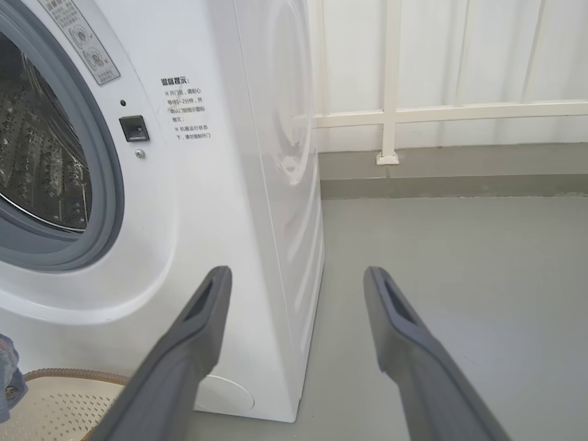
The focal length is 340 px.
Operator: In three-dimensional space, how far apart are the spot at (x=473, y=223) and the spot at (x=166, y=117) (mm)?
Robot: around 869 millimeters
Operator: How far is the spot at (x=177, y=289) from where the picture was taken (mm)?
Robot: around 363 millimeters
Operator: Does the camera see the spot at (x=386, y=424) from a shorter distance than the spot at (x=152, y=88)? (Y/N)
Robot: N
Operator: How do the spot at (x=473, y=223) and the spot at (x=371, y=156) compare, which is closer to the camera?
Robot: the spot at (x=473, y=223)
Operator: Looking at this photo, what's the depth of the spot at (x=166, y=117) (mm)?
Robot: around 254 millimeters
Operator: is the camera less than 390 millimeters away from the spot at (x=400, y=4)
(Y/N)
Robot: N
